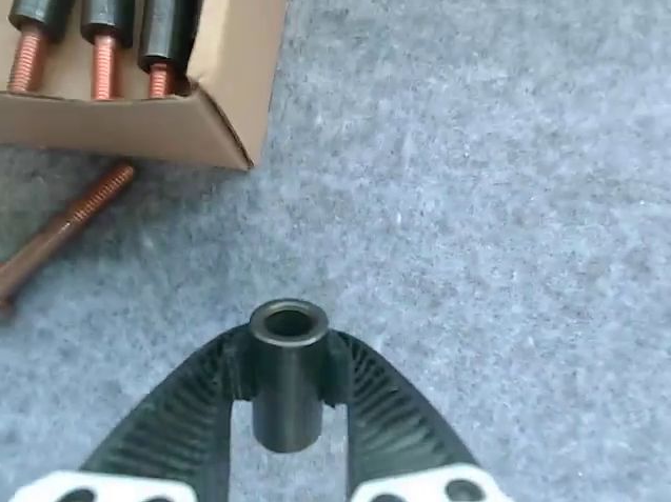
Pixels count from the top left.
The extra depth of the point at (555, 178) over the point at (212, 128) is 1.5 inches.
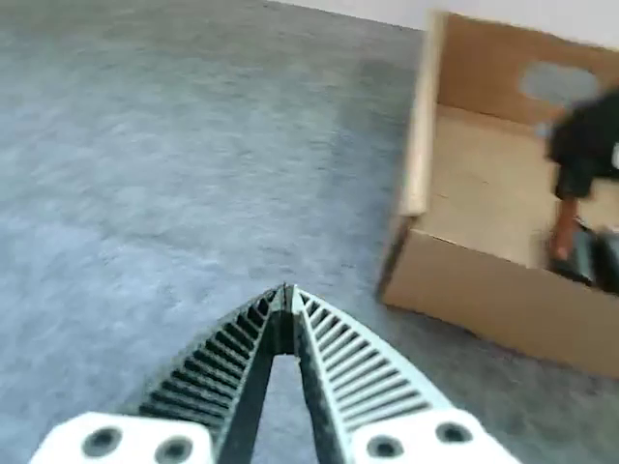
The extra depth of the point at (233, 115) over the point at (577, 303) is 4.6 inches.
